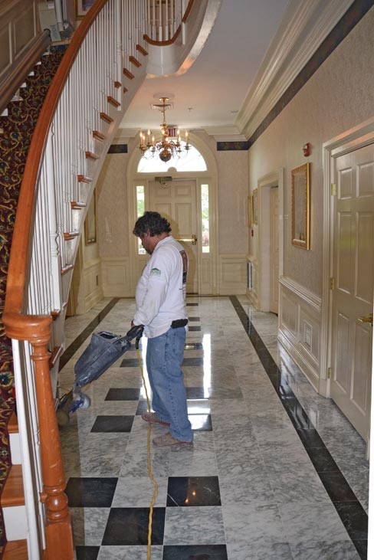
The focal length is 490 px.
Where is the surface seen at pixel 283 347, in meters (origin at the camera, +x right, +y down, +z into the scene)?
(1.20, 0.84, 6.12)

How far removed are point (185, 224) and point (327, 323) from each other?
6241 mm

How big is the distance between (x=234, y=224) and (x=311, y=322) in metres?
5.62

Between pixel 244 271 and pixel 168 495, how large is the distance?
25.3ft

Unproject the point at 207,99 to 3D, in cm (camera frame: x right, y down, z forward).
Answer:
(32, -280, 763)

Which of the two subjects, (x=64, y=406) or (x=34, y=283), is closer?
(x=34, y=283)

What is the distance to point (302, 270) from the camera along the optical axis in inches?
212

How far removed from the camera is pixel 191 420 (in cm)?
402

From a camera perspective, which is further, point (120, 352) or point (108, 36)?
point (108, 36)

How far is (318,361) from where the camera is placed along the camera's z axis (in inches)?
180

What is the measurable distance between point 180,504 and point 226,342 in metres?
3.69

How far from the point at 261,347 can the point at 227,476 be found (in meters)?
3.15

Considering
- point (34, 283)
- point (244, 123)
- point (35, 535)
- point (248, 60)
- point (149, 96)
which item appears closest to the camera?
point (35, 535)

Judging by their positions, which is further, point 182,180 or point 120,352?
point 182,180

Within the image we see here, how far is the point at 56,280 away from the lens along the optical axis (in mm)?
2719

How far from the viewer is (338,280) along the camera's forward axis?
414cm

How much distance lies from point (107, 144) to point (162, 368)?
2102 millimetres

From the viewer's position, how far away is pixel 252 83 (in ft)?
22.1

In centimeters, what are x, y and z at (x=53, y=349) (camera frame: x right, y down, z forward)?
(-72, 38, 266)

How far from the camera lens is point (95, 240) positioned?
33.0 ft

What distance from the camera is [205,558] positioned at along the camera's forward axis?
2363 millimetres

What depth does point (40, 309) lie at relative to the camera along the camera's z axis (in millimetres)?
2375

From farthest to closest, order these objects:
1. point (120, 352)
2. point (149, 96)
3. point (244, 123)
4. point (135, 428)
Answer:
point (244, 123) > point (149, 96) > point (135, 428) > point (120, 352)
